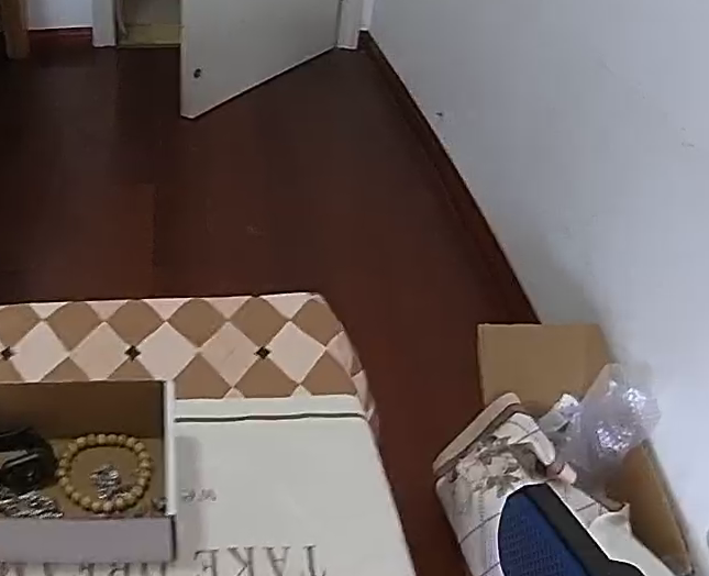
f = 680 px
The straight-line distance between the shallow white-sided cardboard box near (57,532) and point (316,186) is 1.34 metres.
The z-distance from the camera to the shallow white-sided cardboard box near (57,532) is 0.40 metres.
Of point (379,13) and point (328,166), the one sitting further away is point (379,13).
Of point (89,155) and point (656,195), the one in front from the camera's view is point (656,195).
From the viewpoint of this photo, point (503,442) is 0.88 metres away.
The vector from point (656,195) to point (89,155) has a length of 1.34 metres.
The estimated depth of point (316,186) from the camera is 1.67 metres.
Measured from the camera, point (22,33) is 1.98 metres away.
